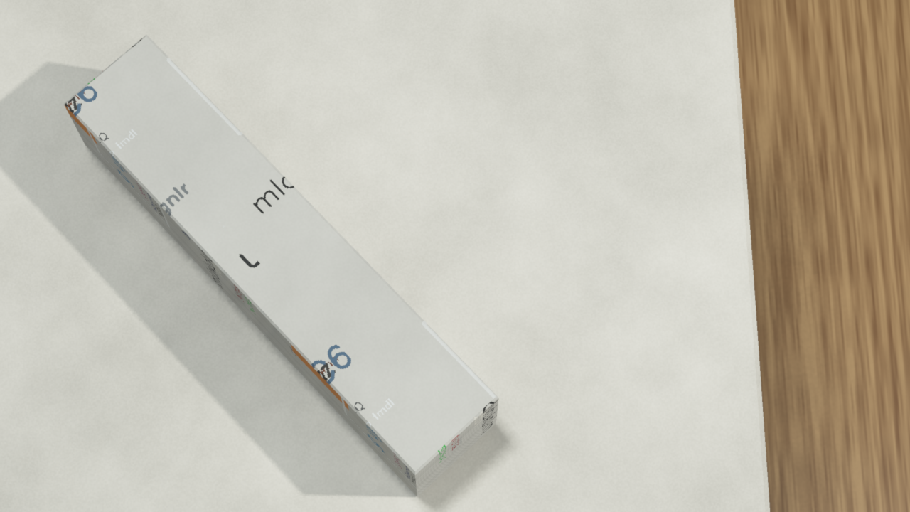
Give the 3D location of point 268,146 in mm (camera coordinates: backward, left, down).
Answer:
(-757, 71, -42)

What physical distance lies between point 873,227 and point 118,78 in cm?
108.4

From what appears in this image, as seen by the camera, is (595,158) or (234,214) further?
(595,158)

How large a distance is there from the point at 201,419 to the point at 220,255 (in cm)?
6.8

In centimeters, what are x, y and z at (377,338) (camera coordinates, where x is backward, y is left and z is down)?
(-68.9, 2.7, 2.9)

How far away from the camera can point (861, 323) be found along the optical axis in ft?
5.46

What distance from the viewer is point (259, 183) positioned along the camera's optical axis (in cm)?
70.6

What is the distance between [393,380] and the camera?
0.69m

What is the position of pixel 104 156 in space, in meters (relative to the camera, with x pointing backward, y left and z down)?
(-0.734, 0.130, -0.037)

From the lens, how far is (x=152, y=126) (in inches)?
28.02

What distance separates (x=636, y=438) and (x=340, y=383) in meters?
0.12

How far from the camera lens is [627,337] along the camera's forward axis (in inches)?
28.99

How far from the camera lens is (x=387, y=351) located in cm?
68.8

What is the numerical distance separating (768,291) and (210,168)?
1029mm

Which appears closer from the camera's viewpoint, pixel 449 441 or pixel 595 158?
pixel 449 441

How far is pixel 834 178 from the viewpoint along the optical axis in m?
1.70

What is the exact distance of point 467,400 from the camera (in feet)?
2.24

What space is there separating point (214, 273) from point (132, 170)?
0.05 metres

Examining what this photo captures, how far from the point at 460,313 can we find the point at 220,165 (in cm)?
10.6

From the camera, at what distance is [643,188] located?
753 millimetres

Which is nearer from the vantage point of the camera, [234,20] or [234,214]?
[234,214]
